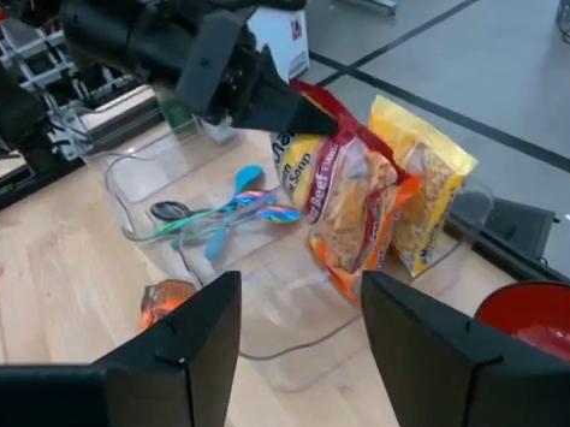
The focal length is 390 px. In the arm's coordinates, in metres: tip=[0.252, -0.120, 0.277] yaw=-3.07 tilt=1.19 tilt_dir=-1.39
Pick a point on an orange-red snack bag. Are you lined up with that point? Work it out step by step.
Orange-red snack bag: pixel (350, 206)
Spot straight below the gripper: below the image
Error right in the image ≈ 0.027 m
Error up in the image ≈ 0.149 m
Image right, in the arm's axes = (cos(yaw), sin(yaw)) = (cos(-3.07), sin(-3.07)) = (-0.997, -0.072)
Image up, in the arm's axes = (-sin(yaw), cos(yaw)) = (0.072, -0.997)
Move = error right · image right + error up · image up = 0.027 · (-0.997, -0.072) + 0.149 · (0.072, -0.997) = (-0.016, -0.150) m
Goal = tip + move = (0.252, -0.120) + (-0.016, -0.150) = (0.236, -0.270) m
Length of the move = √((-0.016)² + (-0.150)²) = 0.151 m
Lined up (within 0.02 m)? 0.151 ≥ 0.02, so no
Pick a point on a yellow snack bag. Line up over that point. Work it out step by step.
Yellow snack bag: pixel (428, 182)
Spot straight below the gripper: below the image
Error right in the image ≈ 0.099 m
Error up in the image ≈ 0.201 m
Image right, in the arm's axes = (cos(yaw), sin(yaw)) = (cos(-3.07), sin(-3.07)) = (-0.997, -0.072)
Image up, in the arm's axes = (-sin(yaw), cos(yaw)) = (0.072, -0.997)
Move = error right · image right + error up · image up = 0.099 · (-0.997, -0.072) + 0.201 · (0.072, -0.997) = (-0.084, -0.208) m
Goal = tip + move = (0.252, -0.120) + (-0.084, -0.208) = (0.168, -0.328) m
Length of the move = √((-0.084)² + (-0.208)²) = 0.224 m
Already lined up (within 0.02 m)? 0.224 ≥ 0.02, so no
